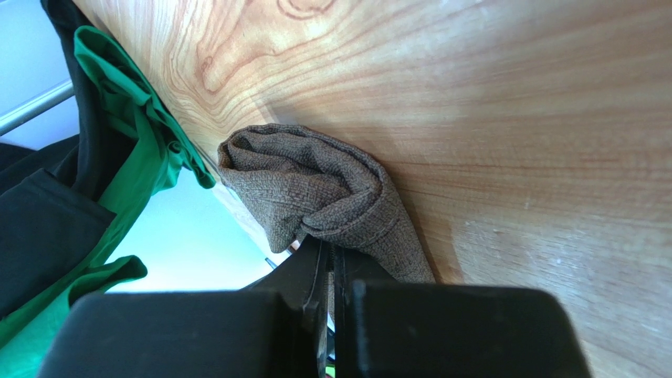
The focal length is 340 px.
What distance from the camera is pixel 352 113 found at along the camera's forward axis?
3.87 inches

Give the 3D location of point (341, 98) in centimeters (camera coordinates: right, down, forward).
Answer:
(0.3, -2.5, 9.7)

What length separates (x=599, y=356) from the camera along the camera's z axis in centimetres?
8.8

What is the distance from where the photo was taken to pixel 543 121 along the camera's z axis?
0.056 metres

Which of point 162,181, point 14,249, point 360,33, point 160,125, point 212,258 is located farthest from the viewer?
point 212,258

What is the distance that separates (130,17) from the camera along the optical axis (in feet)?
0.725

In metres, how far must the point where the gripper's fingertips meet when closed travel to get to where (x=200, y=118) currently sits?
0.181

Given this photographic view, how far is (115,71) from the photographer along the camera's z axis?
34.4cm

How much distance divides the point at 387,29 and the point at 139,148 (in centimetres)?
41.3

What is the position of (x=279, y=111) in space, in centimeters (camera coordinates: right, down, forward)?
(-2.1, -3.1, 13.8)

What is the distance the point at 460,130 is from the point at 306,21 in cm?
4.7

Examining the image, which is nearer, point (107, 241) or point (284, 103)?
point (284, 103)

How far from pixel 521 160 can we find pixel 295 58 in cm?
6.8

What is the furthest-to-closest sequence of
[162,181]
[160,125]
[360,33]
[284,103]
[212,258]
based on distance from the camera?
[212,258] > [162,181] > [160,125] > [284,103] > [360,33]

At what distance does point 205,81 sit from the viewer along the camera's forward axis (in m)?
0.190

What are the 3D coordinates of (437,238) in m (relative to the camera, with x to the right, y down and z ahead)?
(0.034, 0.017, 0.110)

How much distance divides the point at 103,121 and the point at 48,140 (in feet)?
1.005

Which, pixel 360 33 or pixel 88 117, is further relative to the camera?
pixel 88 117

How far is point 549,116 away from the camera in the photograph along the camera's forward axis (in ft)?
0.178

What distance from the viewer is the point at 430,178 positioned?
0.298 ft

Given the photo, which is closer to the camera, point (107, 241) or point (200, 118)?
point (200, 118)

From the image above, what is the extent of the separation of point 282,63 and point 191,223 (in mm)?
715

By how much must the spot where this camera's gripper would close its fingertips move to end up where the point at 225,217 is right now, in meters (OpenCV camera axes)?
(-0.246, 0.051, 0.637)

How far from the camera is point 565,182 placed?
0.060 metres

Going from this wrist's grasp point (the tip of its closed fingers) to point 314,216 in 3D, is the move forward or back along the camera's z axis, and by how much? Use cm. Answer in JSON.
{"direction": "back", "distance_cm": 4.4}

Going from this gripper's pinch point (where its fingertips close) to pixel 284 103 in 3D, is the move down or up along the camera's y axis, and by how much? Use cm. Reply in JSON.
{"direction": "up", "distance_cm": 4.9}

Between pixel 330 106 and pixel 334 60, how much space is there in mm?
19
